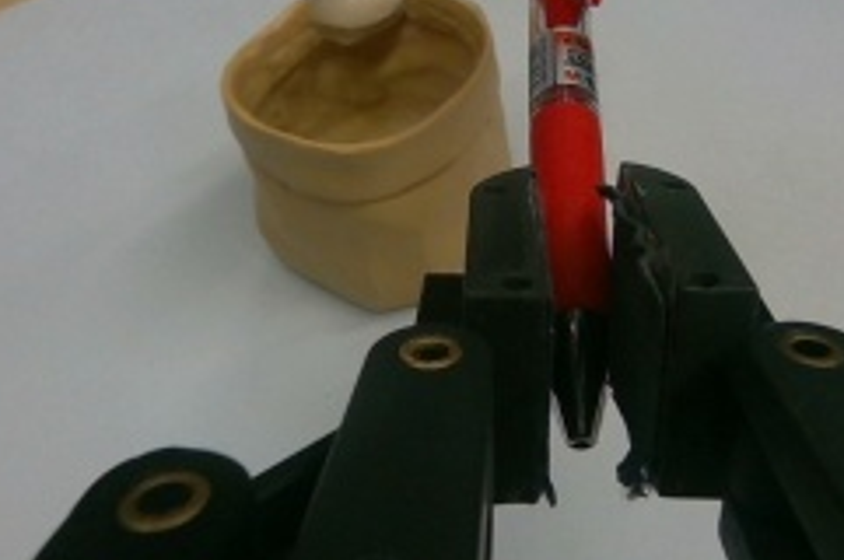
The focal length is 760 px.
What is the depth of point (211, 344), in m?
0.241
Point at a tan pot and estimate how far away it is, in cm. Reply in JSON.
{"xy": [365, 120], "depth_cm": 27.3}
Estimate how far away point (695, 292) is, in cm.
7.6
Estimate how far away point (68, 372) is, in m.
0.234
